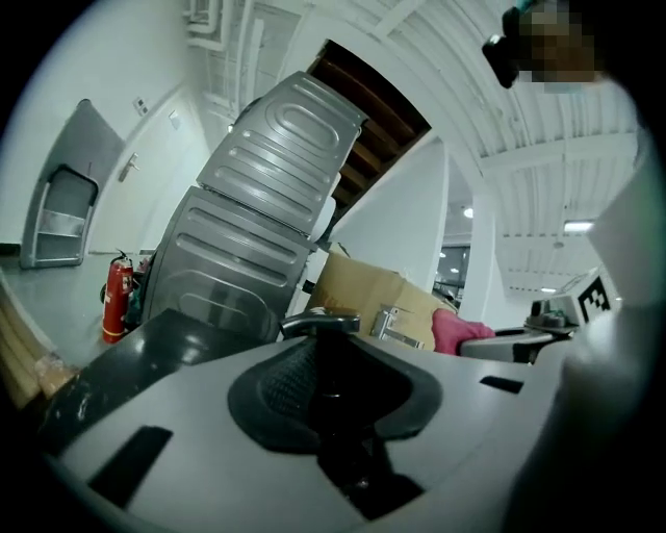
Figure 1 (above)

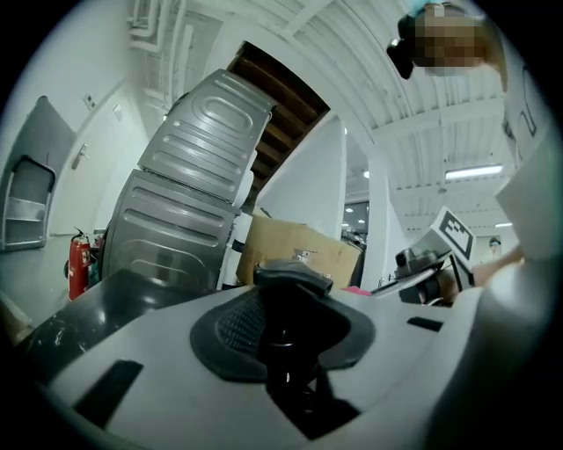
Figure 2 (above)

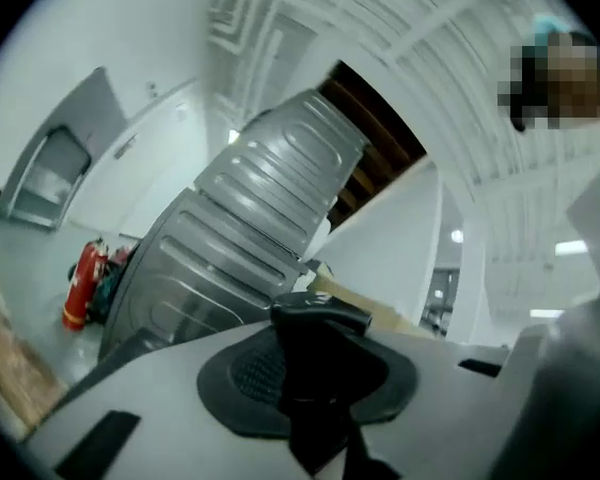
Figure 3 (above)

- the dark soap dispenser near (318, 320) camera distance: 8 centimetres
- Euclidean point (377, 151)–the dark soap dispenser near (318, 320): 193 centimetres
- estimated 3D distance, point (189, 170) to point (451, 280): 611 centimetres
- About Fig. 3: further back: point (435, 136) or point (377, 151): Point (377, 151)
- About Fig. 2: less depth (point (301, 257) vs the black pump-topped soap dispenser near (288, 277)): The black pump-topped soap dispenser near (288, 277)
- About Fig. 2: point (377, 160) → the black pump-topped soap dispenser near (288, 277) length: 241 centimetres
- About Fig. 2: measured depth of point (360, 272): 156 centimetres
